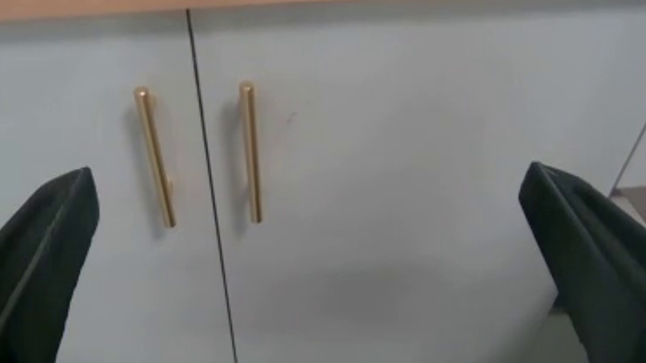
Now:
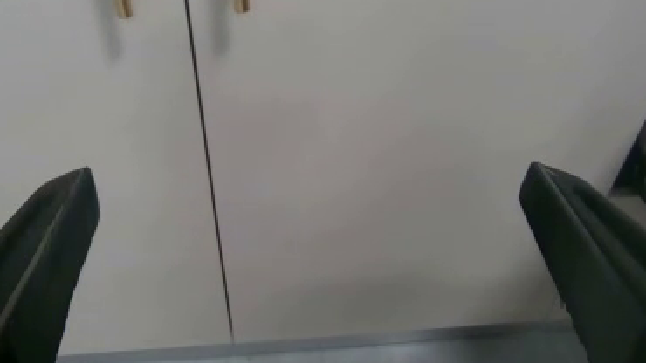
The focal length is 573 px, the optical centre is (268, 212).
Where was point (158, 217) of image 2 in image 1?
[186, 335]
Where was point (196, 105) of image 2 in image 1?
[219, 267]
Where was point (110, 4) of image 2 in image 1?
[158, 212]
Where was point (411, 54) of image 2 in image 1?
[386, 233]
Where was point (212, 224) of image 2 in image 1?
[228, 339]
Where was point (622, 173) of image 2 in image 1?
[562, 298]
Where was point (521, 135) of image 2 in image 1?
[476, 278]
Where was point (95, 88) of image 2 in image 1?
[142, 258]
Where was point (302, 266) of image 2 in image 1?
out of view
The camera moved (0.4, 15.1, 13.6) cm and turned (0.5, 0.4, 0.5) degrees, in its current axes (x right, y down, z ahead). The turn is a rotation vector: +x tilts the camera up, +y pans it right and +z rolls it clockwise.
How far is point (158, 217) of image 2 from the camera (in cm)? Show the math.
In image 1: (186, 335)
Lens distortion: small
Corrected for the turn = (186, 335) rotated by (-0.5, -0.4, -0.5) degrees = (183, 341)
Shift in y = 341 − 217 = 124 px
Pixels from centre = 341 − 212 = 129 px
Depth = (focal length × move down − pixels from centre × move ahead) / shift = (573 × 15.1 − 129 × 13.6) / 124 = (8652.3 − 1754.4) / 124 = 6897.9 / 124 = 55.6 cm
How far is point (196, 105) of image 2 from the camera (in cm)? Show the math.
In image 1: (219, 267)
Lens distortion: small
Corrected for the turn = (219, 267) rotated by (-0.5, -0.4, -0.5) degrees = (215, 273)
Shift in y = 273 − 105 = 168 px
Pixels from centre = 273 − 212 = 61 px
Depth = (focal length × move down − pixels from centre × move ahead) / shift = (573 × 15.1 − 61 × 13.6) / 168 = (8652.3 − 829.6) / 168 = 7822.7 / 168 = 46.6 cm
